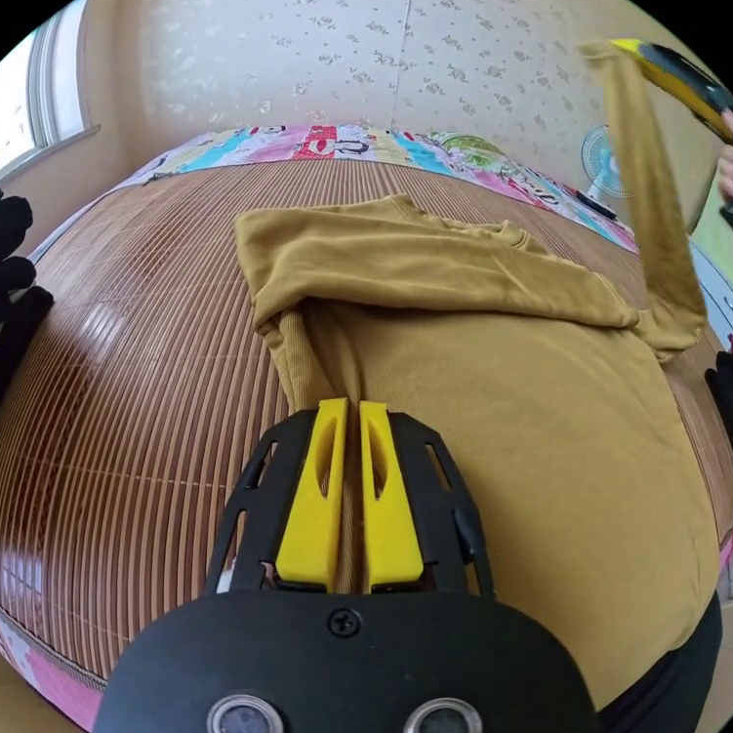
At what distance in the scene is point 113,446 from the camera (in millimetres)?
126

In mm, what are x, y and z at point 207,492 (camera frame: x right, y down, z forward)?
(-87, 66, 123)

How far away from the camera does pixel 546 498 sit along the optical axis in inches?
5.60

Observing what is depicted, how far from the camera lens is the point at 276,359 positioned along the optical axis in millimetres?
171

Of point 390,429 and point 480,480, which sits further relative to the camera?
point 480,480

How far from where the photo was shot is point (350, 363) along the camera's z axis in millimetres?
182

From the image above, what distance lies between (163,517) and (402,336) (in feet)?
0.637

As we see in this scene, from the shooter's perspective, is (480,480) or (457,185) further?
(457,185)

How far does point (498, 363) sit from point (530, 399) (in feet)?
0.122

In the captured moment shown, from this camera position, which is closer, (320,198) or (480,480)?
(480,480)

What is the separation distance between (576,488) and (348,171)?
604mm

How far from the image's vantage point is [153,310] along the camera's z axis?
0.657 ft

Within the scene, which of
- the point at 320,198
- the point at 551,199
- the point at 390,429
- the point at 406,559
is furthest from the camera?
the point at 551,199

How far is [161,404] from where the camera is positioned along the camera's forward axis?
5.91 inches

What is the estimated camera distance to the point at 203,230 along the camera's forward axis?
0.293 m

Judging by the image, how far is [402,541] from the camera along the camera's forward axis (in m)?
0.063

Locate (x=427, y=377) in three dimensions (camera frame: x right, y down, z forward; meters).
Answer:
(0.040, 0.007, 0.181)

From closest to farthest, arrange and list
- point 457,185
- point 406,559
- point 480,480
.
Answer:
1. point 406,559
2. point 480,480
3. point 457,185

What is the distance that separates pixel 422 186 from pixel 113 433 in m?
0.579

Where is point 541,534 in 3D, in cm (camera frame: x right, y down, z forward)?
(11.0, 9.9, 12.8)

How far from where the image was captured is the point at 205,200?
36.1 centimetres

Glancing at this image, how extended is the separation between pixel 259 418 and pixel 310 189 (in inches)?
15.58

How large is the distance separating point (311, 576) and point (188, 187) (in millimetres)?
634
